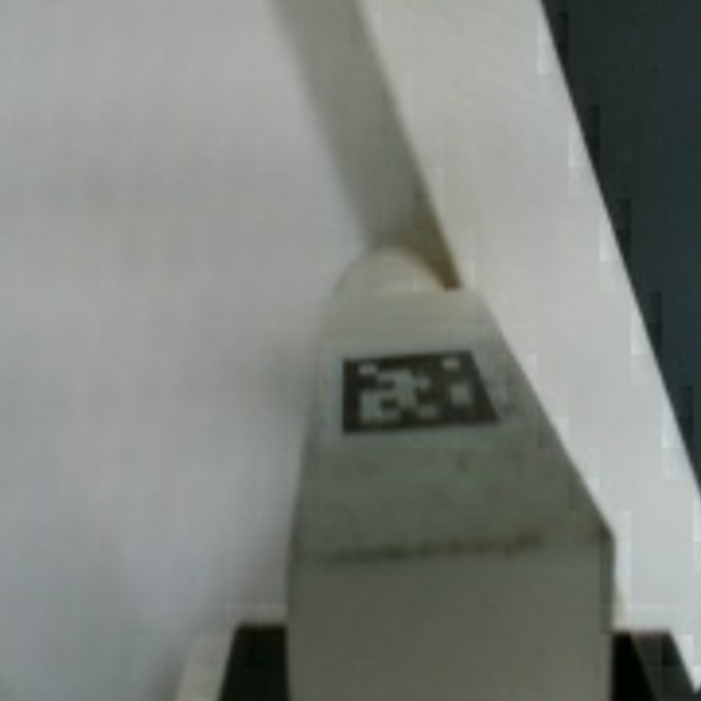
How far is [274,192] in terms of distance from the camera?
14.4 cm

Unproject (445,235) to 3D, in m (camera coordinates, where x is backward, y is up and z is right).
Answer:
(-0.120, 0.013, 0.019)

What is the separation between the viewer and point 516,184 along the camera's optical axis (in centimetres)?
11.7

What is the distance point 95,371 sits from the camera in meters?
0.149

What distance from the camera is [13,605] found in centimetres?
15.8

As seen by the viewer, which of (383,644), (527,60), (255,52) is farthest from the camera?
(255,52)

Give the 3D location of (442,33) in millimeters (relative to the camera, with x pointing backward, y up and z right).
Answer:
(-114, 33, 17)

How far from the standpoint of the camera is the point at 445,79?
0.115 m

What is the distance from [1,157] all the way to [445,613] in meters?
0.125

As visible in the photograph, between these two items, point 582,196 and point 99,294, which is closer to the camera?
point 582,196

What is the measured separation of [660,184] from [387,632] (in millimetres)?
115

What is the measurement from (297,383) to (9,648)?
82mm

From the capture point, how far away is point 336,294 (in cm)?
14.5

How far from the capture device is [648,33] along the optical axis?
139 millimetres

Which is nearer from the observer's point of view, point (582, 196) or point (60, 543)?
point (582, 196)

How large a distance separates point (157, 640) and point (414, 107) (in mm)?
99

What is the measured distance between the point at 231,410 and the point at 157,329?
0.066ft

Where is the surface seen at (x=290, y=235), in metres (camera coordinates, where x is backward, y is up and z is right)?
(-0.145, 0.015, -0.014)

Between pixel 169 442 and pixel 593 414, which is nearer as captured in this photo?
pixel 593 414

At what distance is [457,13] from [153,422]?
0.089m

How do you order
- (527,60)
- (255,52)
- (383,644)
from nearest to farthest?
(383,644) < (527,60) < (255,52)

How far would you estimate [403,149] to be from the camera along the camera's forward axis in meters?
0.142

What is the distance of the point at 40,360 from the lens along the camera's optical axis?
0.149m
